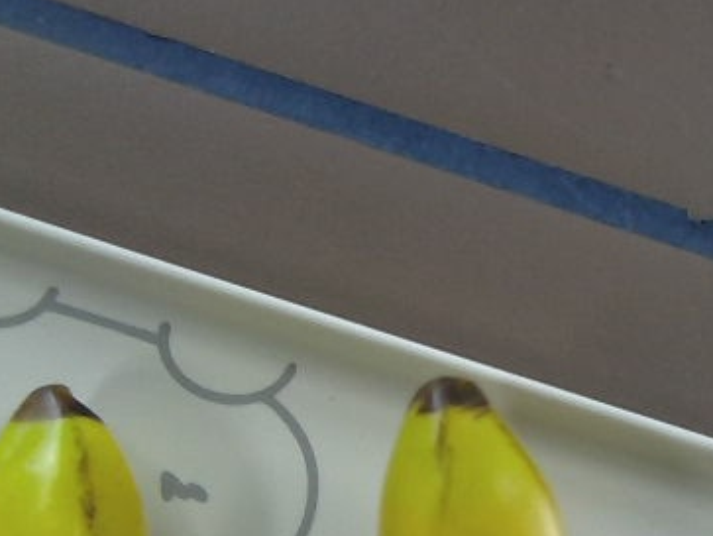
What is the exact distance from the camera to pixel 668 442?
0.195m

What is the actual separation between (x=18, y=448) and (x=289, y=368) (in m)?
0.057

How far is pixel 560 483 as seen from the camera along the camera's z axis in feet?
0.658

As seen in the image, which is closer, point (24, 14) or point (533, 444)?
point (533, 444)

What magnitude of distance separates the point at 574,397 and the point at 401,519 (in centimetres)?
5.6

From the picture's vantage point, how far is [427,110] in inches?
8.65

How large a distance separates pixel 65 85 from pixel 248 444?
0.093 meters

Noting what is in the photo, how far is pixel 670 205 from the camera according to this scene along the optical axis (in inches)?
8.48

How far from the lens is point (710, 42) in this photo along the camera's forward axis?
223mm

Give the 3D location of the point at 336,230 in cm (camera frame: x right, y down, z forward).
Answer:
(-0.4, -0.9, 21.4)

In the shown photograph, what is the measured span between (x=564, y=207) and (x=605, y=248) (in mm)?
14

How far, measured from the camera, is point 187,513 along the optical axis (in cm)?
20.0

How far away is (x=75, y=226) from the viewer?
0.214 m

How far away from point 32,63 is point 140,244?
5.0cm

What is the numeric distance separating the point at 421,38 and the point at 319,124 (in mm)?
33

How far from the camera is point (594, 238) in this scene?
0.214 metres

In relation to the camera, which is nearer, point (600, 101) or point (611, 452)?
point (611, 452)

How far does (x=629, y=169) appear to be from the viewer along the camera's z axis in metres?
0.217

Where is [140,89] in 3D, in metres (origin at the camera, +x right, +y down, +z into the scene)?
(-0.050, -0.041, 0.220)

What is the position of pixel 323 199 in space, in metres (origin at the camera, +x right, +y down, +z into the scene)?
(-0.008, -0.016, 0.215)
